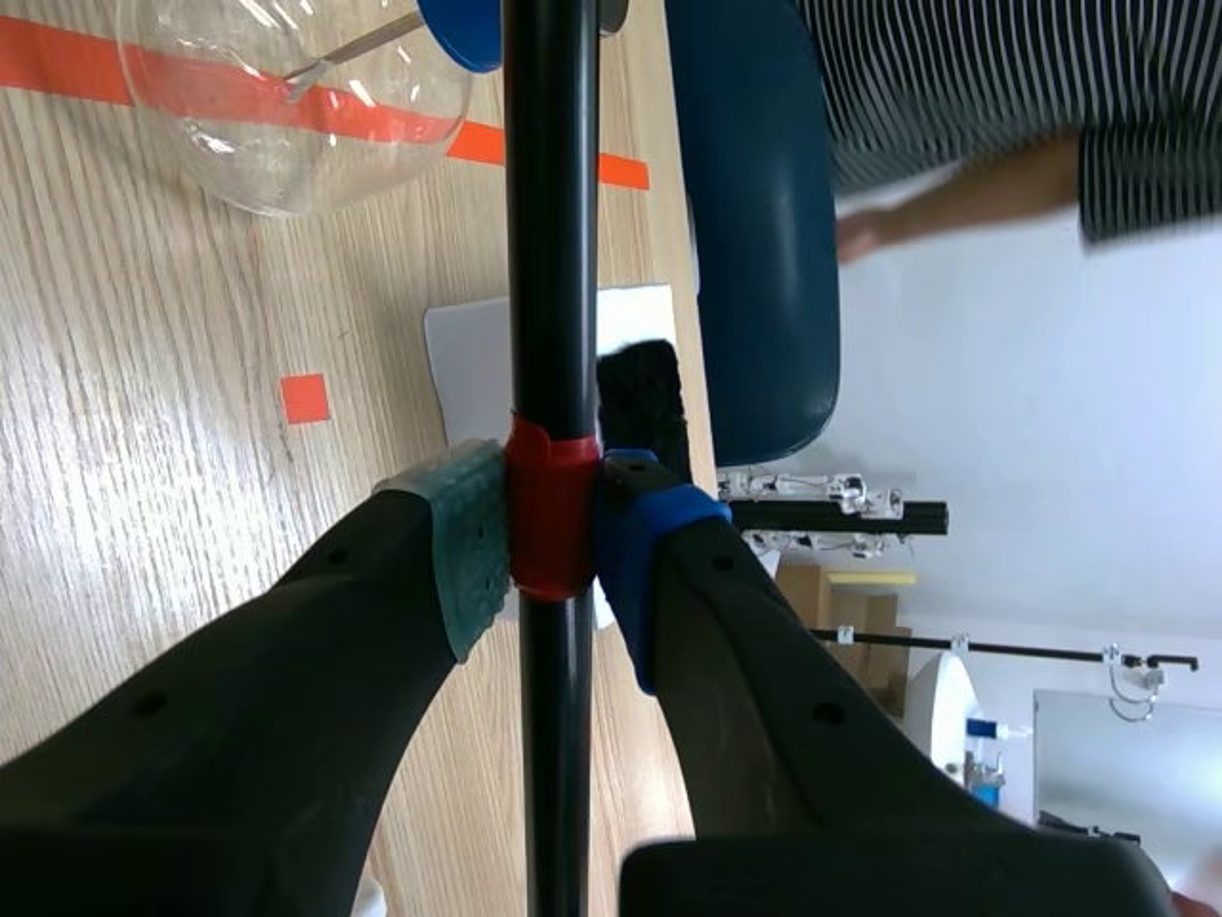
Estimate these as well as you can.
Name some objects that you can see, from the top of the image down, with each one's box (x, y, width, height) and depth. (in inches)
- clear glass bowl: [118, 0, 356, 216], 10.4 in
- dark blue chair: [666, 0, 174, 466], 25.1 in
- metal spoon: [284, 11, 140, 92], 11.7 in
- white paper sheet: [424, 287, 252, 342], 13.8 in
- cardboard box: [777, 564, 134, 152], 89.1 in

